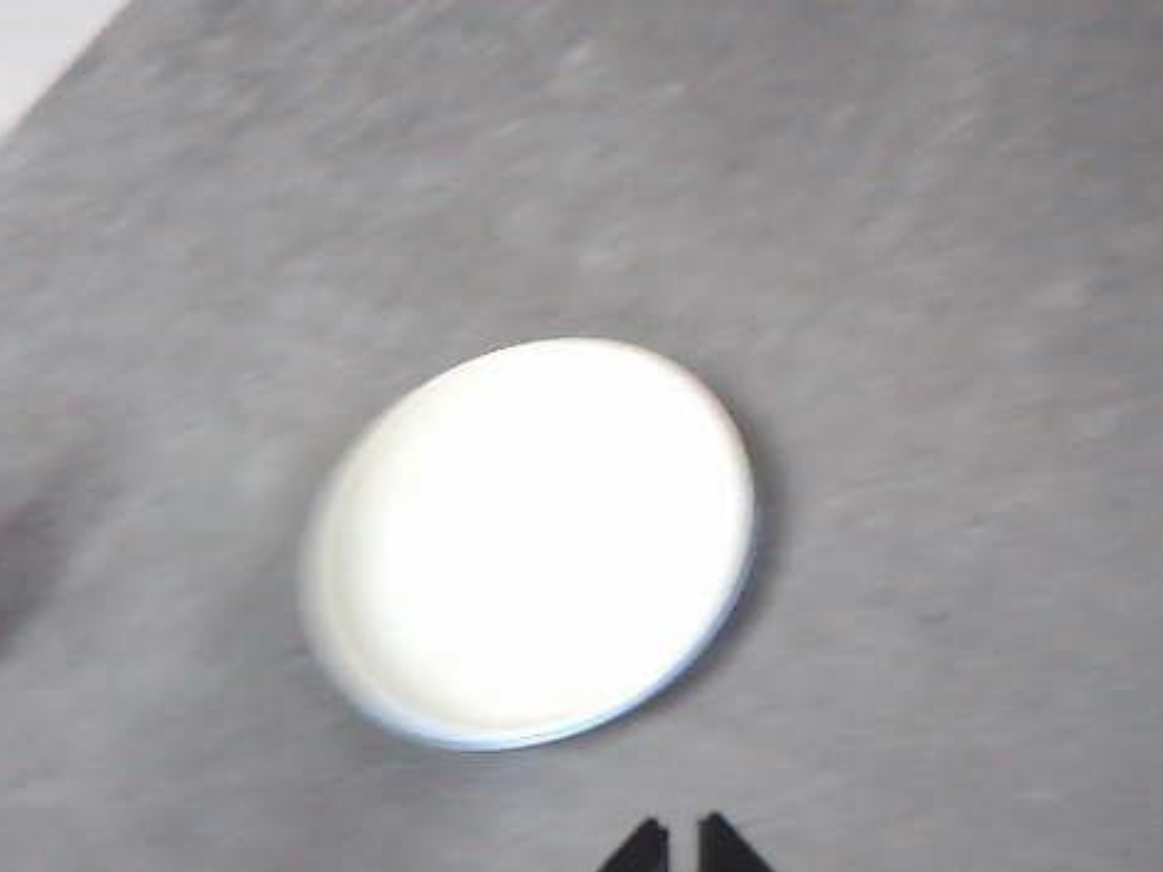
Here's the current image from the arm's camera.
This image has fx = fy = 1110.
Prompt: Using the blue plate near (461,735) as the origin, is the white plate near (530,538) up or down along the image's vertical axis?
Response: up

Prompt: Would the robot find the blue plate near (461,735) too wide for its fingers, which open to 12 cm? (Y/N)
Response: Y

